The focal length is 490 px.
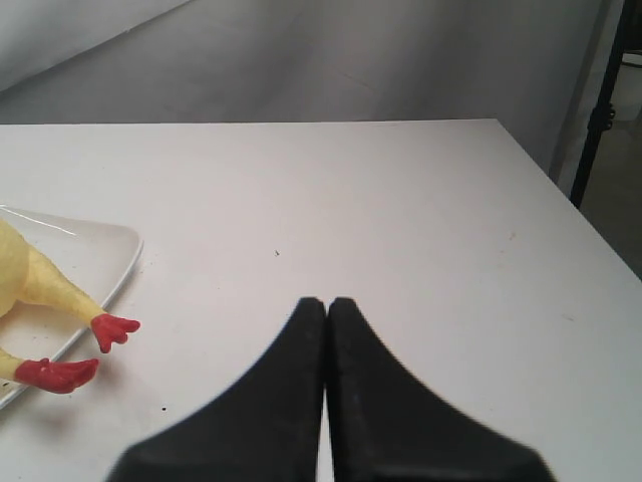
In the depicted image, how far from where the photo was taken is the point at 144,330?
1.170 ft

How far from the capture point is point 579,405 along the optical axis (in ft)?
1.02

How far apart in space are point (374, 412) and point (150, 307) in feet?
1.11

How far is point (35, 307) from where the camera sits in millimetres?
369

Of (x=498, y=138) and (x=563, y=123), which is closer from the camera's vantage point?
(x=498, y=138)

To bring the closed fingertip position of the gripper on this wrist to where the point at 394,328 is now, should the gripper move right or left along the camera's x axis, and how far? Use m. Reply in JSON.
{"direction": "right", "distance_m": 0.053}

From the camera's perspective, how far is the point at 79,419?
0.30 meters

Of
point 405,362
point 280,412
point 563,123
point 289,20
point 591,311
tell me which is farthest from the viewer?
point 563,123

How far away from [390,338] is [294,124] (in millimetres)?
399

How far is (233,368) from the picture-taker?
1.083 feet

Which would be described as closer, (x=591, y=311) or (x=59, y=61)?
(x=591, y=311)

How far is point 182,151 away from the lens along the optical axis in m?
0.60

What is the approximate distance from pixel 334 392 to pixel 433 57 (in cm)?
83.3

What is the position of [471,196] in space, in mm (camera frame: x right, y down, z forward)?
(160, -26, 522)

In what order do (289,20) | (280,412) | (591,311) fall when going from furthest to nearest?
(289,20) → (591,311) → (280,412)

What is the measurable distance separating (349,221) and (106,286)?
0.724 ft

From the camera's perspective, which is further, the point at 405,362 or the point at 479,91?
the point at 479,91

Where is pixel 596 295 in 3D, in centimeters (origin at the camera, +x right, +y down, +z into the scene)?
(22.0, 5.9, 39.7)

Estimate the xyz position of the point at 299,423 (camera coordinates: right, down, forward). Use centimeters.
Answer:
(-0.3, 2.6, 6.4)

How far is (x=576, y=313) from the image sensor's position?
0.38m

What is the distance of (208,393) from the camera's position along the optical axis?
0.31 m

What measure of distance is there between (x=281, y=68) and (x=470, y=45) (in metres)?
0.32

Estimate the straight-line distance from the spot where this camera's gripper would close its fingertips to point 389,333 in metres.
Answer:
0.25

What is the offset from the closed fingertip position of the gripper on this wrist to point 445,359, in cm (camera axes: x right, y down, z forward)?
(8.5, 6.1, 21.9)

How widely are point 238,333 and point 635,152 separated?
88.61 inches

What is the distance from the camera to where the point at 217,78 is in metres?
0.86

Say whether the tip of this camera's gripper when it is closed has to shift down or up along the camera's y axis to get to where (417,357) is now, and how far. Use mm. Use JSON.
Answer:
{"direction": "down", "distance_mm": 60}
